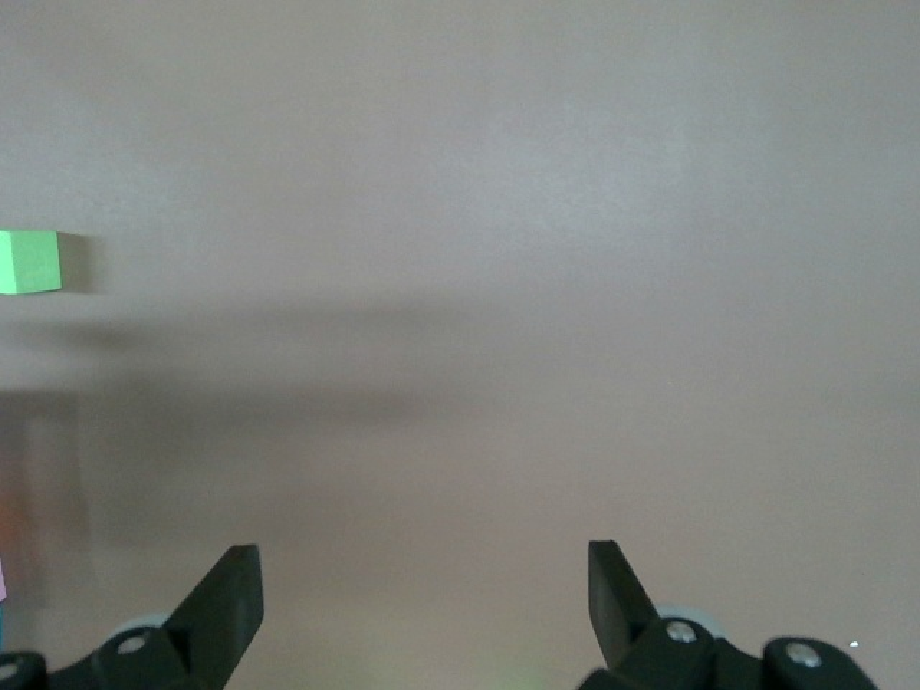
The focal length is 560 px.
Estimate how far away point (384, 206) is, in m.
0.564
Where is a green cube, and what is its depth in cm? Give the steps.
Pixel: (30, 259)
Opposite edges: (30, 230), (30, 292)
Size in the image = 292 − 230 = 62 px
Physical size ≈ 6.0 cm
Depth = focal length × physical size ÷ size in the image = 560 × 6.0 ÷ 62 = 54.2 cm
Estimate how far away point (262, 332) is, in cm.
59.2
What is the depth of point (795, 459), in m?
0.603
